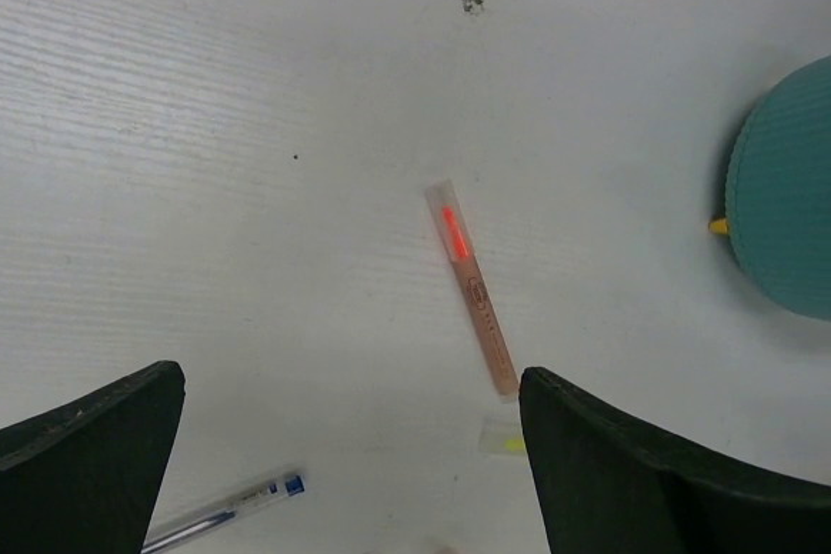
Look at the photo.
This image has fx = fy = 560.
<question>what depth is the orange highlighter at x=441, y=199 at
Report lengths in meters.</question>
<answer>0.273 m</answer>
<question>Is the pointing axis of your fingers within 0.03 m of the orange highlighter at x=441, y=199? Answer yes or no.</question>
<answer>no</answer>
<question>how far is the hand from the blue pen at the finger tips
Report lengths in meters.</question>
<answer>0.141 m</answer>
